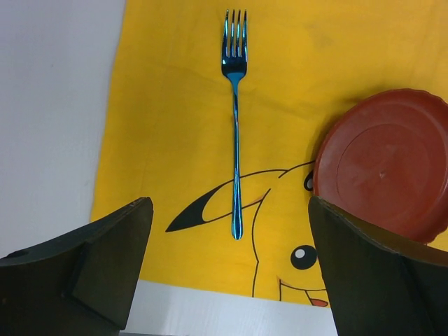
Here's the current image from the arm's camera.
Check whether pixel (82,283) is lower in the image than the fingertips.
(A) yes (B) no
(A)
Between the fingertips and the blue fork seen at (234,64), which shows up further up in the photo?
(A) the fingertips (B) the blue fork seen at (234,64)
(B)
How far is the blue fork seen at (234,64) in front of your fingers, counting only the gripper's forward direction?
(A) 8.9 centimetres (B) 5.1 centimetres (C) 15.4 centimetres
(C)
